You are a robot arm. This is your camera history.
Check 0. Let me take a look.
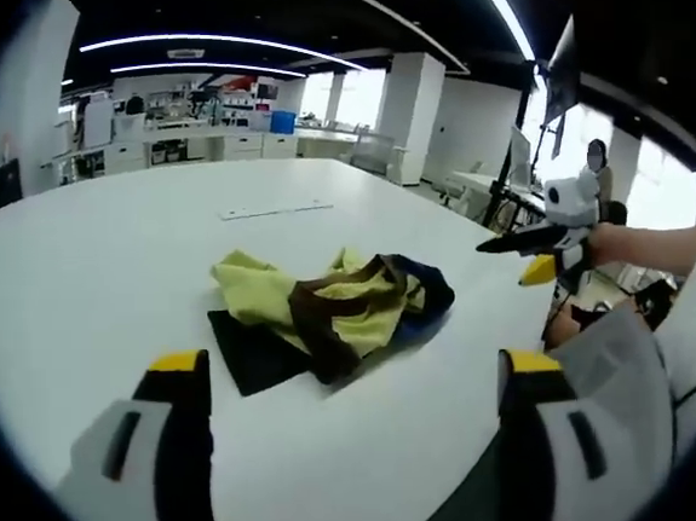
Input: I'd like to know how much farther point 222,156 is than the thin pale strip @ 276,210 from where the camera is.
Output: Depth difference is 151.6 cm.
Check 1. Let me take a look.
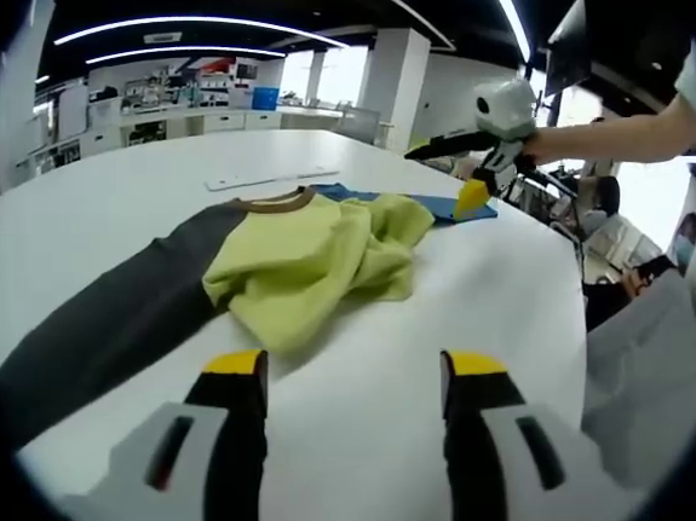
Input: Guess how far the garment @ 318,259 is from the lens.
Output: Approximately 22.6 cm.
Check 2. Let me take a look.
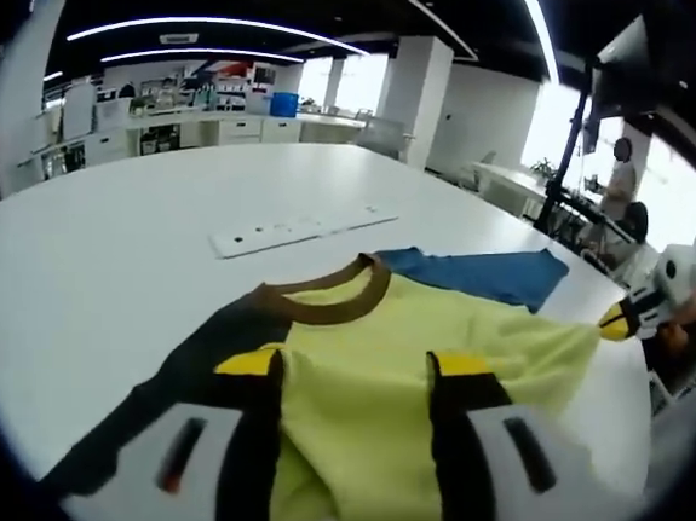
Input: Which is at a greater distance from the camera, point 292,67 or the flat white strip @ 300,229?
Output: Point 292,67 is deeper.
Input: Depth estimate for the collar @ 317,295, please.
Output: Somewhere near 22.4 cm.
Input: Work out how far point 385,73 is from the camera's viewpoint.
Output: I'd estimate 427.4 cm.
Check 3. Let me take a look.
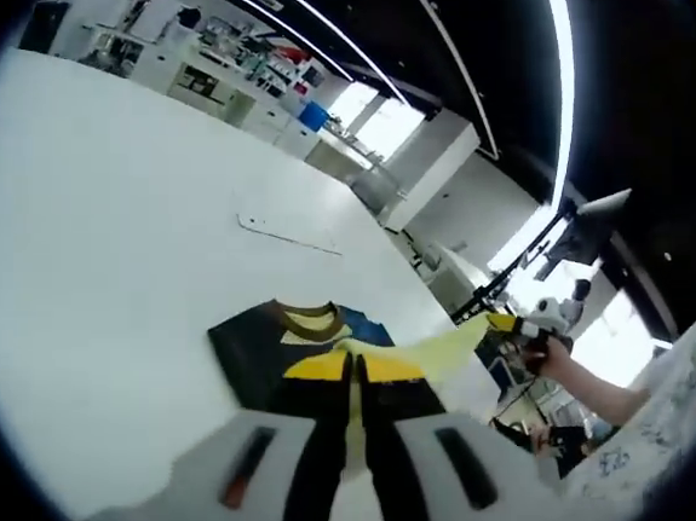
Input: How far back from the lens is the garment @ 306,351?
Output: Somewhere near 33.0 cm.
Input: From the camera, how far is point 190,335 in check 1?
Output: Roughly 16.7 cm from the viewpoint.
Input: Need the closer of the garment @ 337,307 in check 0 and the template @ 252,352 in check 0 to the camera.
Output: Pretty sure it's the template.
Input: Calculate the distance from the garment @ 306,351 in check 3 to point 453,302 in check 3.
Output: Best guess: 245.9 cm.
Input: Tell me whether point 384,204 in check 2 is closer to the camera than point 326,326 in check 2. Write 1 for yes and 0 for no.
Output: 0
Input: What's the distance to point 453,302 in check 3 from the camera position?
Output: Maybe 247.9 cm.
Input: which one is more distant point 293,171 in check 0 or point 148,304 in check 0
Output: It's point 293,171 in check 0.
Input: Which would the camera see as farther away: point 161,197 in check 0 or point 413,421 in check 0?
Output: Point 161,197 in check 0 is further away.
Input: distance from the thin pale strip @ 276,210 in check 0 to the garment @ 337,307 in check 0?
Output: It's about 37.1 cm.
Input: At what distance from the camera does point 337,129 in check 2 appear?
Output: It's about 255.9 cm away.
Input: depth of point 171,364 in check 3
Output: Close to 19.1 cm.
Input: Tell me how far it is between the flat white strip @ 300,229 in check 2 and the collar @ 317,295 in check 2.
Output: I'd say 13.2 cm.
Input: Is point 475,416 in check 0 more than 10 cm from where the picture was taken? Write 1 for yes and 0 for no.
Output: 1
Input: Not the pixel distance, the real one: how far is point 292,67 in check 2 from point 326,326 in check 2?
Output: About 764.4 cm apart.
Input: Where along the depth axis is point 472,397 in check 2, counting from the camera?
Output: Looks like 7.3 cm.
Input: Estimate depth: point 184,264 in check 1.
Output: Depth: 21.6 cm.
